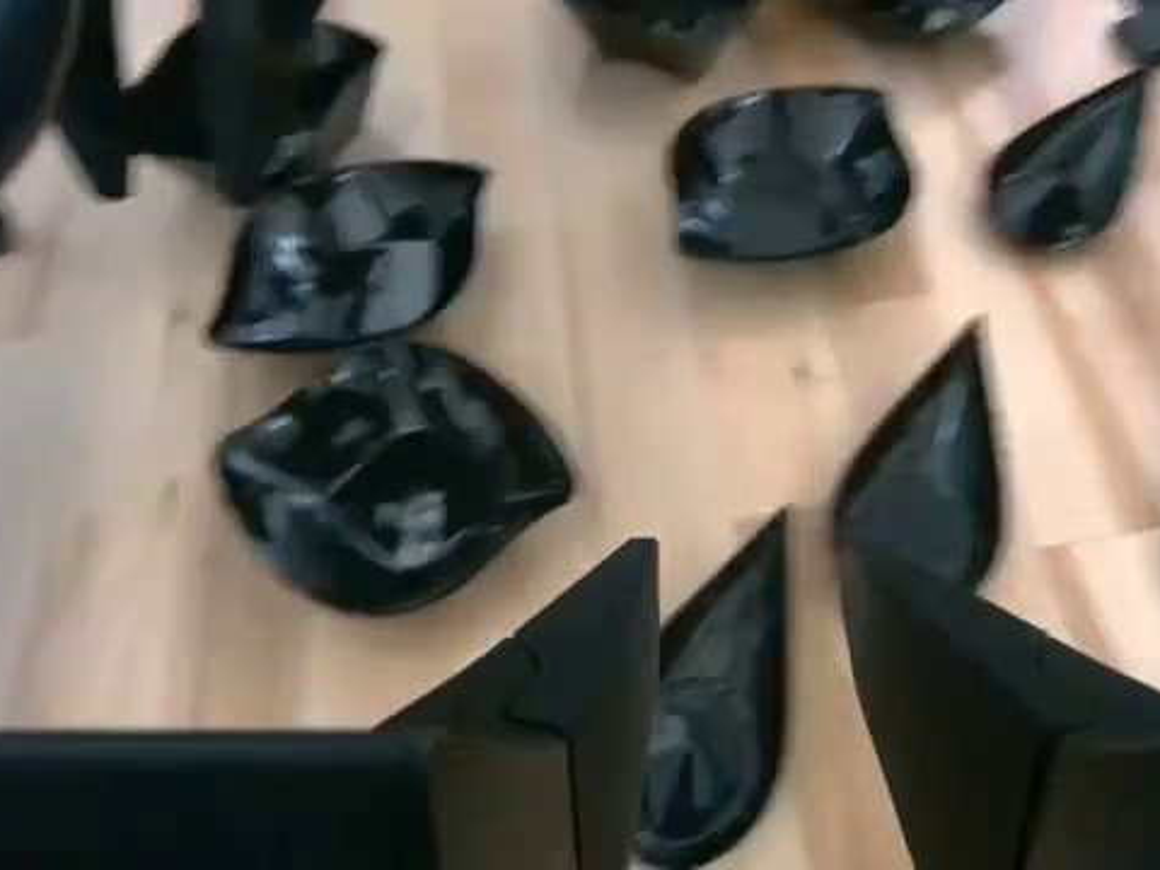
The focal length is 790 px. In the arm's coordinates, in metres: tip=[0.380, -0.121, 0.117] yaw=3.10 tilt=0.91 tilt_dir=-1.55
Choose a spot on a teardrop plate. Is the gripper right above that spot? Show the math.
Teardrop plate: at (716, 677)
Going straight down, the gripper lands at: (761, 740)
Offset right in the picture ≈ -0.011 m
Offset up in the picture ≈ 0.016 m
Picture right, in the arm's axes = (cos(yaw), sin(yaw)) = (cos(3.10), sin(3.10)) = (-0.999, 0.042)
Picture up, in the arm's axes = (-sin(yaw), cos(yaw)) = (-0.042, -0.999)
Move = offset right * picture right + offset up * picture up = -0.011 * (-0.999, 0.042) + 0.016 * (-0.042, -0.999) = (0.010, -0.016) m
Target = tip + move = (0.380, -0.121) + (0.010, -0.016) = (0.390, -0.137) m
Distance to move = sqrt(0.010^2 + (-0.016)^2) = 0.019 m
Lined up (within 0.02 m)? 0.019 < 0.02, so yes
